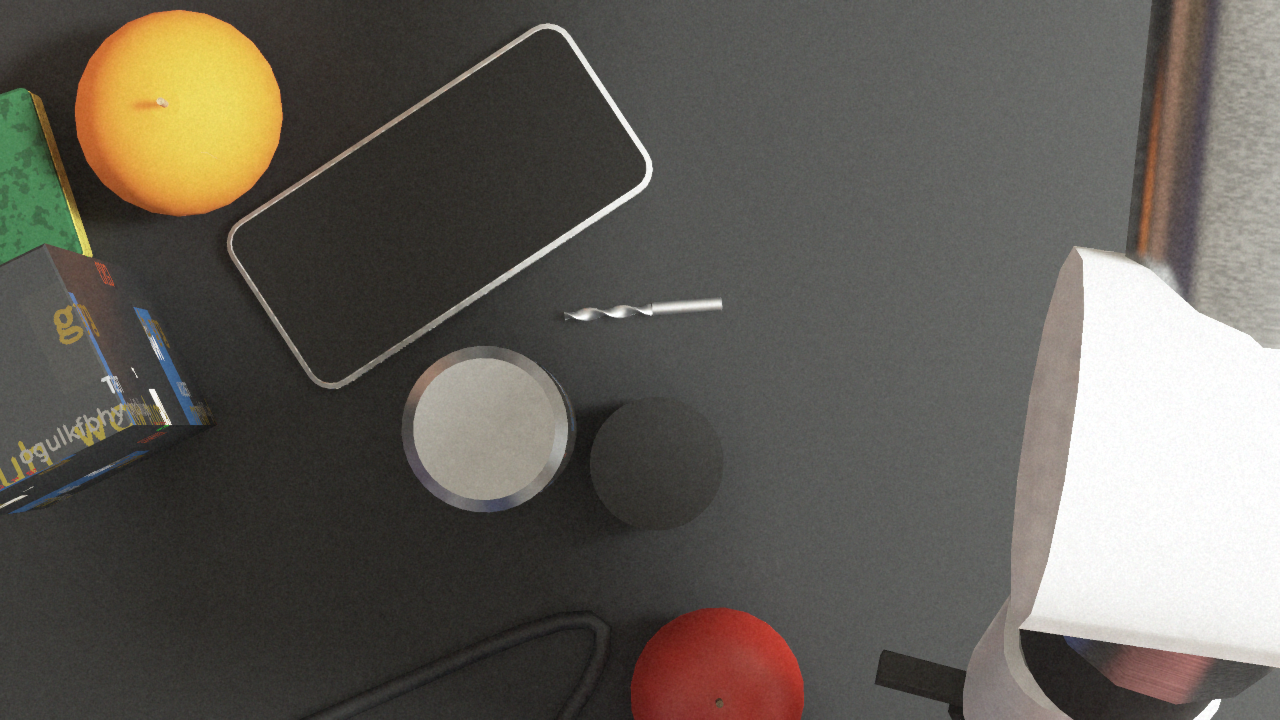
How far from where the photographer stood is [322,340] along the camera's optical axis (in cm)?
113.5

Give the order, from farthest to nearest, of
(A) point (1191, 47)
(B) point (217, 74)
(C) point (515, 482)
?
(B) point (217, 74) > (C) point (515, 482) > (A) point (1191, 47)

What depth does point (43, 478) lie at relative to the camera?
99.3cm

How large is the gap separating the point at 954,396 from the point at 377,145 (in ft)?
0.74

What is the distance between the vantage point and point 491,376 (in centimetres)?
100.9

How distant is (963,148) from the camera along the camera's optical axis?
1.14 m

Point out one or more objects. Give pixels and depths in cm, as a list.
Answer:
- can [488, 428]: 100.9 cm

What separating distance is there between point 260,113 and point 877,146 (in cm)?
22.2

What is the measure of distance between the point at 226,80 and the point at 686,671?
25.5 centimetres

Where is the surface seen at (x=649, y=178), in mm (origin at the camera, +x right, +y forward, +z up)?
(3, 1138, 65)

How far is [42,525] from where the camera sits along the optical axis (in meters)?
1.14

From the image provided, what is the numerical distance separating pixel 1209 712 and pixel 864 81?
309 millimetres

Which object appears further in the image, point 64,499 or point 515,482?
point 64,499

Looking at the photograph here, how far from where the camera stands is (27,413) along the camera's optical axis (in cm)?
95.2

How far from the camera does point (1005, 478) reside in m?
1.14

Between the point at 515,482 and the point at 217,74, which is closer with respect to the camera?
the point at 515,482

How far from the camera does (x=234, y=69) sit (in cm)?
108.8

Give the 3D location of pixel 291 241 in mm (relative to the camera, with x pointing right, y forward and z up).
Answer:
(-124, 1136, 42)
